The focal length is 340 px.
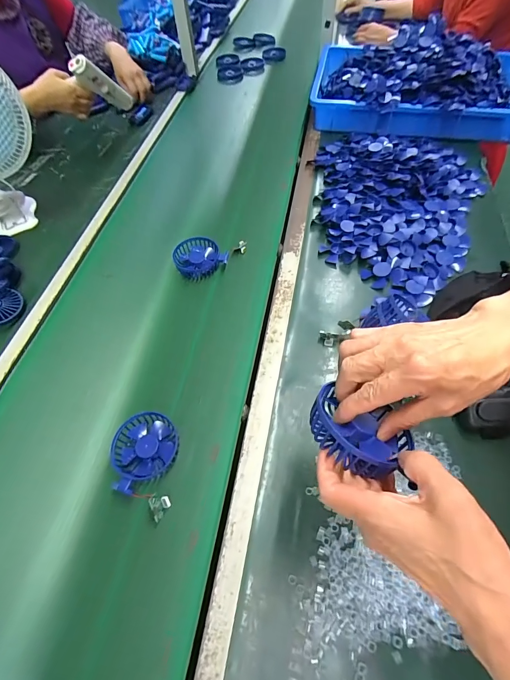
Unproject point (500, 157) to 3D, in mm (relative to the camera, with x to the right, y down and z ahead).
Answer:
(924, -686, 1263)

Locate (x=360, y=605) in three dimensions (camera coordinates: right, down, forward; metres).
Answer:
(0.113, 0.284, 0.358)

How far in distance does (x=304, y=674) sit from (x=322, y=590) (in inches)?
2.86

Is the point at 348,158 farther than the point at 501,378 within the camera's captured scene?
Yes

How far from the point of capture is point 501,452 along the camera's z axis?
1.557 feet

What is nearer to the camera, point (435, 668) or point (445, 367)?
point (445, 367)

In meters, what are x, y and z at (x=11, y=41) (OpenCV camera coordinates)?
(-0.642, -0.786, 0.882)

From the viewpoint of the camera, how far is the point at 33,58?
3.054 ft

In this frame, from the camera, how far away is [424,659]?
33.6 cm

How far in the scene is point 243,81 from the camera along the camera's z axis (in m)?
1.121

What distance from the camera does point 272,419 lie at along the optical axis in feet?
1.573

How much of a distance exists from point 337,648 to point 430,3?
6.288 ft

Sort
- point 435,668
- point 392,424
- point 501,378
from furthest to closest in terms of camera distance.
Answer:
point 435,668 → point 392,424 → point 501,378

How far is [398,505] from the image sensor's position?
0.718ft

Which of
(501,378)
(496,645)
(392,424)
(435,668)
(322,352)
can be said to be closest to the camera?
(496,645)

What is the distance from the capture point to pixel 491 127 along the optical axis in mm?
799

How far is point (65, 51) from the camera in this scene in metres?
1.015

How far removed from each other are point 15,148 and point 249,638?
0.924 meters

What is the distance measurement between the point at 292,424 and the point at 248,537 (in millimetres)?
149

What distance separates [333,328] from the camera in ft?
1.834

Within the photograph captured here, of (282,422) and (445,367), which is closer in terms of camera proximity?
(445,367)

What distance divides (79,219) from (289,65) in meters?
0.951

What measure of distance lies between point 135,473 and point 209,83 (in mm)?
1223
